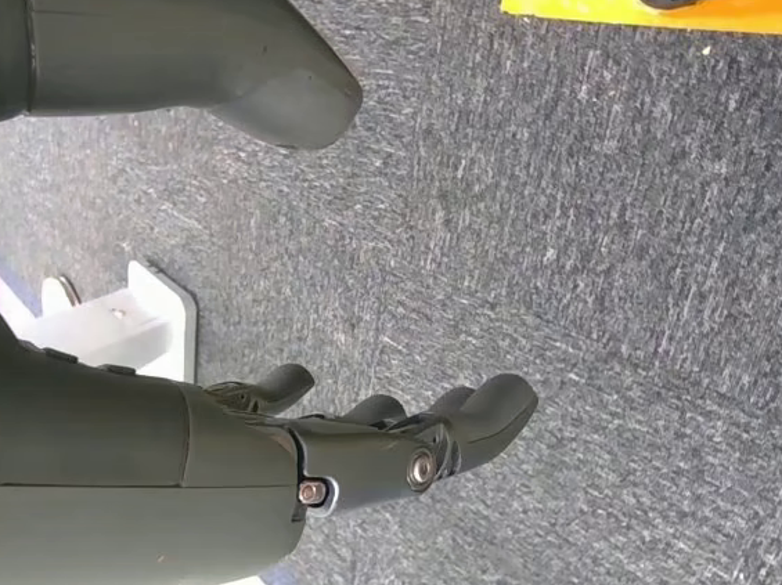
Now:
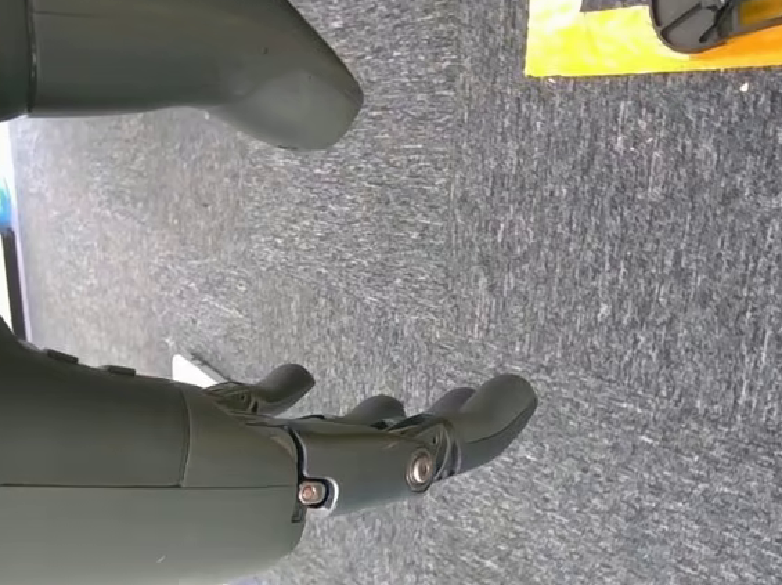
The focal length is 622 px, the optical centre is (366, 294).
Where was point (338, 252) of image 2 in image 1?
[301, 172]
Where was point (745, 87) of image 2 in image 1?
[707, 51]
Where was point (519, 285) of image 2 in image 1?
[474, 222]
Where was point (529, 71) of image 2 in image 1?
[505, 6]
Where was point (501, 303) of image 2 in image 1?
[455, 238]
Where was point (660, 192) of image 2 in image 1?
[615, 146]
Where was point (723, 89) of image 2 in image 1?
[686, 49]
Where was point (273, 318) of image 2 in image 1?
[232, 232]
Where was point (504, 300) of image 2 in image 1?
[458, 236]
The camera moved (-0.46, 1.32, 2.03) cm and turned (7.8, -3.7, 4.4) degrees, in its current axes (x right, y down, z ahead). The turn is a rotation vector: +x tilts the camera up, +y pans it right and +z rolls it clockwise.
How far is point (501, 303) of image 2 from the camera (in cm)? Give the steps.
Same point in image 1: (455, 238)
Lens distortion: small
With the camera's turn undone = (455, 238) rotated by (-7.8, 3.7, -4.4) degrees = (495, 314)
Shift in y = 314 - 303 = 11 px
Pixels from centre = 314 - 294 = 20 px
Depth = (focal length × move down - pixels from centre × move ahead) / shift = (622 × 1.32 - 20 × 2.03) / 11 = (821.04 - 40.6) / 11 = 780.44 / 11 = 70.9 cm
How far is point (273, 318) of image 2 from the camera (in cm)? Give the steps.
Same point in image 1: (232, 232)
Lens distortion: small
With the camera's turn undone = (232, 232) rotated by (-7.8, 3.7, -4.4) degrees = (273, 326)
Shift in y = 326 - 318 = 8 px, too small to triangulate
Depth ≈ 104.8 cm
